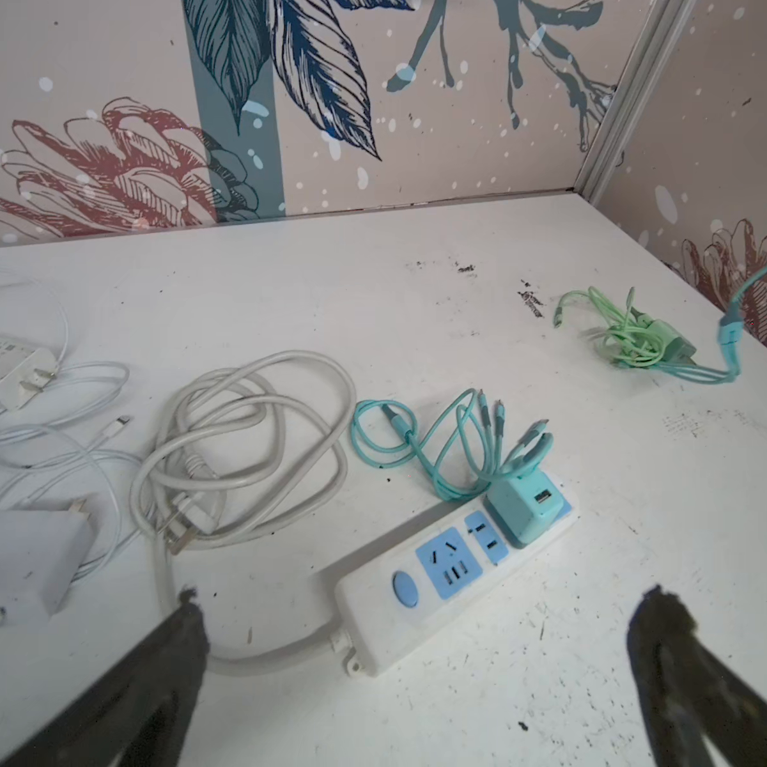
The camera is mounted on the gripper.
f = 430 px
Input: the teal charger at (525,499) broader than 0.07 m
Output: no
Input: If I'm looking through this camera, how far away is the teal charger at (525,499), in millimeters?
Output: Roughly 269 mm from the viewpoint.
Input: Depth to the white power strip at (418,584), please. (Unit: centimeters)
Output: The camera is 26.8 cm from the white power strip at (418,584).
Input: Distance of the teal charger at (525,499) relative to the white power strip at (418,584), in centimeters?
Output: ~8.3 cm
